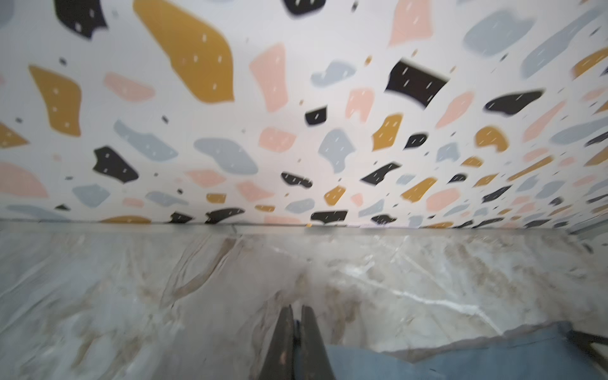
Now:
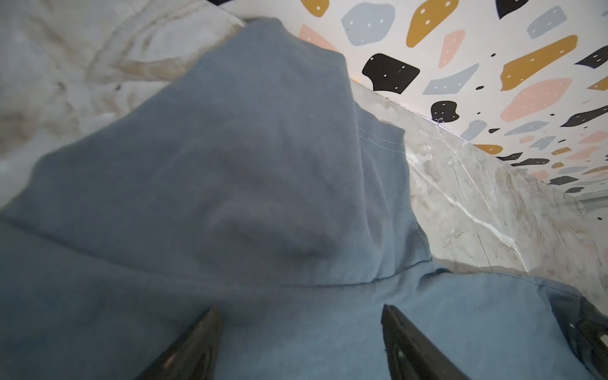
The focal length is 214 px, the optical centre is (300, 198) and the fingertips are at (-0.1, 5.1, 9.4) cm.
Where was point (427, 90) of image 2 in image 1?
[360, 215]
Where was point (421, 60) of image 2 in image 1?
[344, 207]
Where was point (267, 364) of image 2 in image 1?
out of view
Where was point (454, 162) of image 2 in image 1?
[397, 259]
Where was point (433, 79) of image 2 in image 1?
[359, 211]
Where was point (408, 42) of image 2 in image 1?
[329, 204]
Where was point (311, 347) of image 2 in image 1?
out of view
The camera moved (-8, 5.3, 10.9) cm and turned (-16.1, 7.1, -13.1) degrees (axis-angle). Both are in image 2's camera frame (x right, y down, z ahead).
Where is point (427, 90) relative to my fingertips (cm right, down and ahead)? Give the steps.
Same point in image 1: (360, 215)
Lens distortion: small
Without the rotation = (360, 215) rotated by (16.1, -7.1, 13.1) degrees = (334, 165)
Parallax in x = 334 - 427 = -93 px
Pixels from centre = 334 - 300 = 34 px
Depth = (focal length * move right - pixels from centre * move ahead) / parallax = (214 * (-8) - 34 * 10.9) / (-93) = (-1712 - 370.6) / (-93) = -2082.6 / (-93) = 22.4 cm
Right of the camera: about 13.4 cm
Down from the camera: about -10.7 cm
From the fingertips = (right, down, depth) - fingertips = (13.4, -10.7, 22.4) - (-0.1, 5.1, 9.4) = (13.5, -15.8, 13.0) cm
Between the fingers? no
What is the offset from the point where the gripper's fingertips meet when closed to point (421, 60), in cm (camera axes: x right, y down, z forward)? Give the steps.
Same point in image 1: (344, 207)
Lens distortion: small
Without the rotation = (344, 207) rotated by (16.1, -7.1, 13.1) degrees = (321, 154)
Parallax in x = 321 - 421 = -100 px
Pixels from centre = 321 - 300 = 21 px
Depth = (focal length * move right - pixels from centre * move ahead) / parallax = (214 * (-8) - 21 * 10.9) / (-100) = (-1712 - 228.9) / (-100) = -1940.9 / (-100) = 19.4 cm
Right of the camera: about 11.0 cm
Down from the camera: about -11.7 cm
From the fingertips = (right, down, depth) - fingertips = (11.0, -11.7, 19.4) - (-0.1, 5.1, 9.4) = (11.1, -16.8, 10.0) cm
Between the fingers? no
